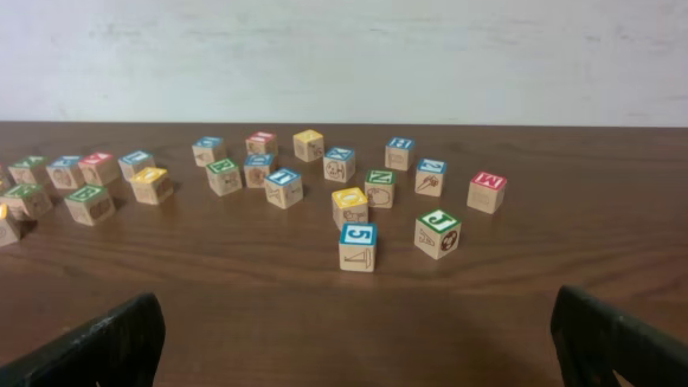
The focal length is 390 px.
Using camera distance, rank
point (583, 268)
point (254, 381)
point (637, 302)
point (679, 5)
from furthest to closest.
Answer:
point (679, 5), point (583, 268), point (637, 302), point (254, 381)

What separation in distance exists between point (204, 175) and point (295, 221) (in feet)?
0.530

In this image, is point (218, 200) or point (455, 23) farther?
point (455, 23)

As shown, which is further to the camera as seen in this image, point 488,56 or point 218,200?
point 488,56

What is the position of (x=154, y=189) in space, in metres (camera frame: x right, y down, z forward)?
(-0.210, -0.004, 0.429)

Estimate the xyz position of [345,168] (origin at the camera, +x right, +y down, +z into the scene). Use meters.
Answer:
(0.002, -0.030, 0.456)

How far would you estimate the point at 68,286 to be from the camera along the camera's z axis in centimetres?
33.5

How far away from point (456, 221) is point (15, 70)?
28.60 inches

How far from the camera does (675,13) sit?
0.494 metres

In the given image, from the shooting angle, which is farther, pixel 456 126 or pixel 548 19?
pixel 456 126

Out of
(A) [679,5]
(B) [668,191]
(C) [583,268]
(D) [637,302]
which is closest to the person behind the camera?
(D) [637,302]

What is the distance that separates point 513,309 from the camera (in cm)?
30.0

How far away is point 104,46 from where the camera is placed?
0.589 metres

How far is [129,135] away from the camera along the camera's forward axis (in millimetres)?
606

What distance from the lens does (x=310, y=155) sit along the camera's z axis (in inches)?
20.10

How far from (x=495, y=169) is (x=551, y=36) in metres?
0.215

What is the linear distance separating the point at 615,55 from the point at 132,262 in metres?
0.656

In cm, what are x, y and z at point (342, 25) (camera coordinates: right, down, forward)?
(-0.1, -23.9, 54.0)

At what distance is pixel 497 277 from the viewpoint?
1.082ft

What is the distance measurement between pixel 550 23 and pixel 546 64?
56mm

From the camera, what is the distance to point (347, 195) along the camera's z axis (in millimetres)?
387

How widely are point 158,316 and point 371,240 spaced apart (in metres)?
0.246

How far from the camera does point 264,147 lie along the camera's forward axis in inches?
19.74
